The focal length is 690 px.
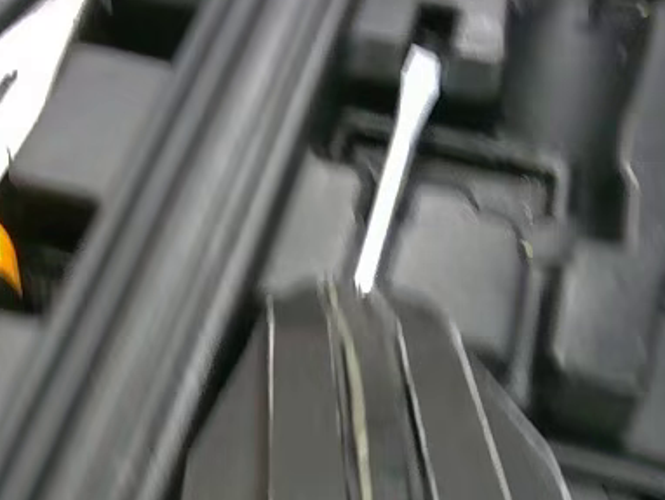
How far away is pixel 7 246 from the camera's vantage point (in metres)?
0.103

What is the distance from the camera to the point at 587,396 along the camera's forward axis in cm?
8.6

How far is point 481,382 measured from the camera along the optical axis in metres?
0.072

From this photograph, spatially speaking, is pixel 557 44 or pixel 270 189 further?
pixel 557 44

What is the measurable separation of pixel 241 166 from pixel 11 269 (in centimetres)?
3.8

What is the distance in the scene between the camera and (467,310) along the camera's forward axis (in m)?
0.092

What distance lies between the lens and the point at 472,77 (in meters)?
0.115

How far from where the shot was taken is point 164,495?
81mm

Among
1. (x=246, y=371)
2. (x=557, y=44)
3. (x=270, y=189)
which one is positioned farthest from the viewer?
(x=557, y=44)

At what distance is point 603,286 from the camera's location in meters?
0.094

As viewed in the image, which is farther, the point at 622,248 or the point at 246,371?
the point at 622,248

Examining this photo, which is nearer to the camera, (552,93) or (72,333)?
(72,333)

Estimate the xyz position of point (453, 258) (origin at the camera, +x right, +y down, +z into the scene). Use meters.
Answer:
(0.017, 0.001, 0.098)

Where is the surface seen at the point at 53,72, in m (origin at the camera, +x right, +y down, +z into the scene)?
(-0.049, -0.031, 0.122)

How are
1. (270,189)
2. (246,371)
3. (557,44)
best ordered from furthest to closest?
(557,44), (270,189), (246,371)

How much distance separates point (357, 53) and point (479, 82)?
0.021 meters

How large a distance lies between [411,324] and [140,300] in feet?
0.122

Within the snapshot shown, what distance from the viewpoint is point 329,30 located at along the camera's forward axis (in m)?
0.115

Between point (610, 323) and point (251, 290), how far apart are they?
4.7 centimetres

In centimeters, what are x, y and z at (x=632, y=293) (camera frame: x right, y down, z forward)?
(4.1, 0.6, 9.4)

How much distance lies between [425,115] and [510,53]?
2.6 centimetres

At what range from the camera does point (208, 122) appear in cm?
10.0

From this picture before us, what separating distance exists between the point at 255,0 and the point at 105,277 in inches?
2.08
